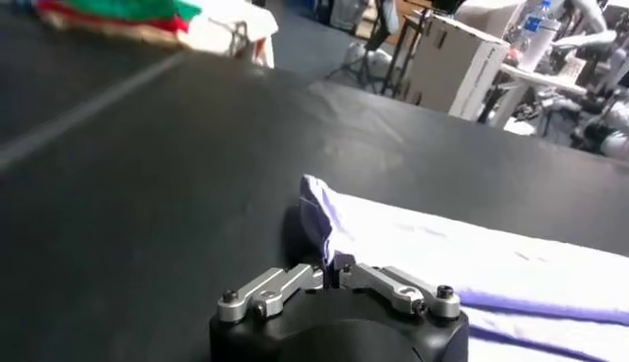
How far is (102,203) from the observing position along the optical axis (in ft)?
0.779

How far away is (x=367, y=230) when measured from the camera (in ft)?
0.896

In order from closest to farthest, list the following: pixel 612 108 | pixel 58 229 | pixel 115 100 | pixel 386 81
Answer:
pixel 58 229 → pixel 115 100 → pixel 612 108 → pixel 386 81

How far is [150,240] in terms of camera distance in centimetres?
22.1

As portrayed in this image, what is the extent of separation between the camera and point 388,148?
0.426 m

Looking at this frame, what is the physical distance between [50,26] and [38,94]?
246mm

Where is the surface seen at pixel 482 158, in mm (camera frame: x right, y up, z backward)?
(246, 34, -473)

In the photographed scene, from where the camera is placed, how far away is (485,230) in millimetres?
301

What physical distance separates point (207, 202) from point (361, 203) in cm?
13.4

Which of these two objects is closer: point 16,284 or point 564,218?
point 16,284

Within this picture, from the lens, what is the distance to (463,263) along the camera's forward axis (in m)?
0.267

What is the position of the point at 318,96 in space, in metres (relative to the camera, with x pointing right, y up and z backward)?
(0.007, 0.135, -0.513)

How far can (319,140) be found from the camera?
39.8 centimetres

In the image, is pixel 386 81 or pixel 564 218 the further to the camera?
pixel 386 81

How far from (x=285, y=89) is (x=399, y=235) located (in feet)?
1.061

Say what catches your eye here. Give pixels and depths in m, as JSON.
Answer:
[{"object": "T-shirt", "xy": [462, 251], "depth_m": 0.277}]

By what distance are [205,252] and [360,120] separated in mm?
320

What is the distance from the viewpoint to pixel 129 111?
1.149 feet
